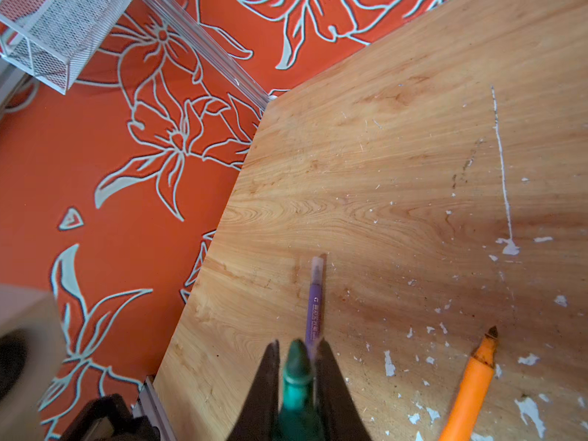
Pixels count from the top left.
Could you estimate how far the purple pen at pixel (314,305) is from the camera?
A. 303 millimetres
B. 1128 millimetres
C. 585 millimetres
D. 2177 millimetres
A.

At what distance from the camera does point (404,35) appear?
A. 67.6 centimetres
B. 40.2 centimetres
B.

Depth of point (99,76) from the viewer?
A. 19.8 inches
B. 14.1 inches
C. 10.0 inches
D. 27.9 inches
A.

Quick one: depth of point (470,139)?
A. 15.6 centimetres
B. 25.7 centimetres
B.

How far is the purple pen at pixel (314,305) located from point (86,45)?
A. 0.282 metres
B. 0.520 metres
B.

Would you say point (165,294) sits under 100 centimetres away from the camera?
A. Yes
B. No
A.

